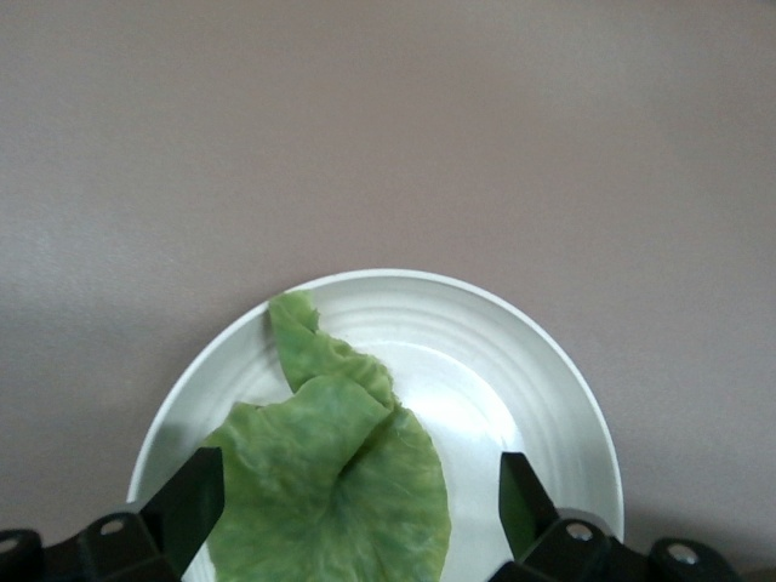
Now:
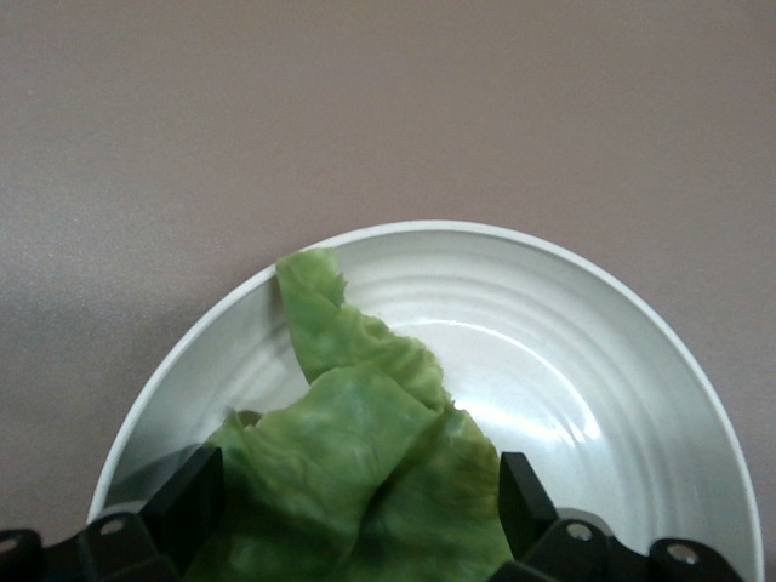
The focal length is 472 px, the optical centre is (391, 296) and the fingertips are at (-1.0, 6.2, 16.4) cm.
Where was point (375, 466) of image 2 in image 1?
[344, 448]
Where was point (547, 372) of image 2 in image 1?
[475, 381]
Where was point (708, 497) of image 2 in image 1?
[590, 476]
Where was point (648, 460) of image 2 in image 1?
[550, 449]
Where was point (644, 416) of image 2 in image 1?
[548, 416]
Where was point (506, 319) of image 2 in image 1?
[444, 340]
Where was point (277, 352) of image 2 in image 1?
[268, 364]
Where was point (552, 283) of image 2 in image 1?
[479, 314]
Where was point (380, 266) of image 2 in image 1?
[346, 300]
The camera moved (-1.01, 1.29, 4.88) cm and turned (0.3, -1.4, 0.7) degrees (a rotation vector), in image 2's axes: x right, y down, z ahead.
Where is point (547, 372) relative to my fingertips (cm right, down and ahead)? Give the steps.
In image 1: (475, 381)
Lens distortion: small
Corrected for the turn = (475, 381) rotated by (-0.3, 1.4, -0.7) degrees = (488, 383)
Shift in x = 488 - 547 = -59 px
Pixels from centre = 488 - 391 = 97 px
Depth = (focal length * move right - pixels from centre * move ahead) / shift = (472 * (-1.01) - 97 * 4.88) / (-59) = (-476.72 - 473.36) / (-59) = -950.08 / (-59) = 16.1 cm
Right of the camera = (x - centre x) * depth / focal length = (547 - 391) * 16.1 / 472 = 5.3 cm
Down from the camera = (y - centre y) * depth / focal length = (372 - 296) * 16.1 / 472 = 2.6 cm
From the fingertips = (right, down, depth) - fingertips = (5.3, 2.6, 16.1) - (-1.0, 6.2, 16.4) = (6.3, -3.6, -0.3) cm
Between the fingers? no
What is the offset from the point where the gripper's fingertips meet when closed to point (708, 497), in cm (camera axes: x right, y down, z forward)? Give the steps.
In image 1: (590, 476)
Lens distortion: small
Corrected for the turn = (590, 476) rotated by (-0.3, 1.4, -0.7) degrees = (606, 478)
Shift in x = 606 - 708 = -102 px
Pixels from centre = 606 - 391 = 215 px
Depth = (focal length * move right - pixels from centre * move ahead) / shift = (472 * (-1.01) - 215 * 4.88) / (-102) = (-476.72 - 1049.2) / (-102) = -1525.92 / (-102) = 15.0 cm
Right of the camera ≈ 10.2 cm
Down from the camera ≈ 6.5 cm
From the fingertips = (right, down, depth) - fingertips = (10.2, 6.5, 15.0) - (-1.0, 6.2, 16.4) = (11.2, 0.3, -1.4) cm
Between the fingers? no
